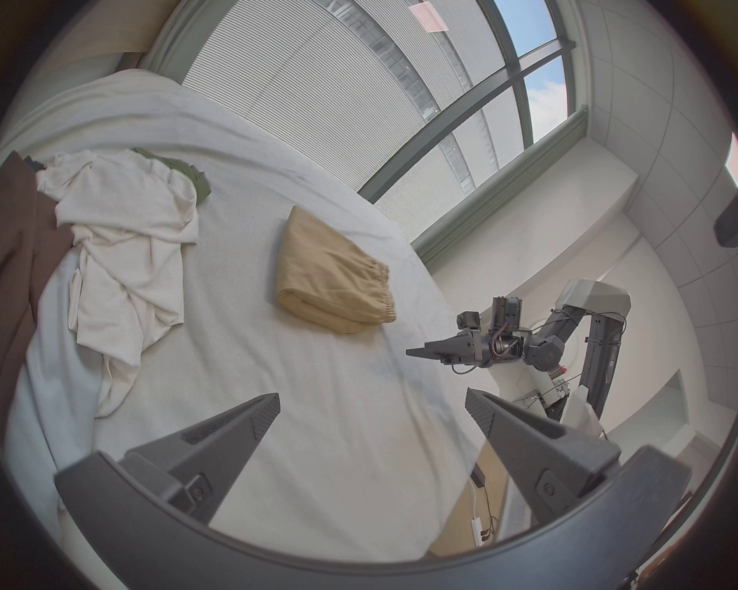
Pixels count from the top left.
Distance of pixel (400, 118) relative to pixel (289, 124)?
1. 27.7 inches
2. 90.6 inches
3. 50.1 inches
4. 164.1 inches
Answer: 1. 27.7 inches
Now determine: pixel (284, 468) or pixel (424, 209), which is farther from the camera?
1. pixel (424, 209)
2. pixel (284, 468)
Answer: 1. pixel (424, 209)
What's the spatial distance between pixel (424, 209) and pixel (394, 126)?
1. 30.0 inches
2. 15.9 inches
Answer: 1. 30.0 inches
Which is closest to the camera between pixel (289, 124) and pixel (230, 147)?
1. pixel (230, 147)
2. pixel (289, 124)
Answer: 1. pixel (230, 147)
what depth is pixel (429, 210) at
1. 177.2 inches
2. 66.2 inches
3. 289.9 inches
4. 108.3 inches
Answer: 2. 66.2 inches
